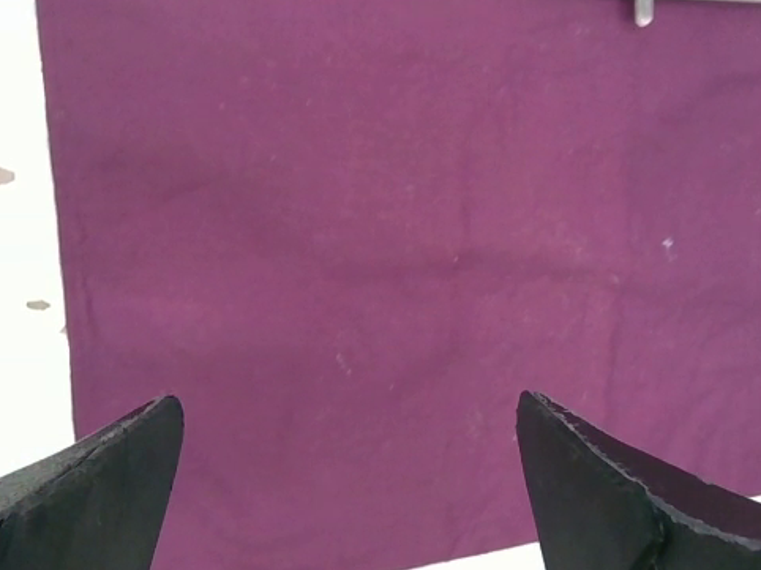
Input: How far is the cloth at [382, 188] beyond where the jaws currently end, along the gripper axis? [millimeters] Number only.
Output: 175
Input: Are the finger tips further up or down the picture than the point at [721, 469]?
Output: Up
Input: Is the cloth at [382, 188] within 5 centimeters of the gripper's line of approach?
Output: No
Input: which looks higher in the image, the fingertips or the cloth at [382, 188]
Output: The cloth at [382, 188]
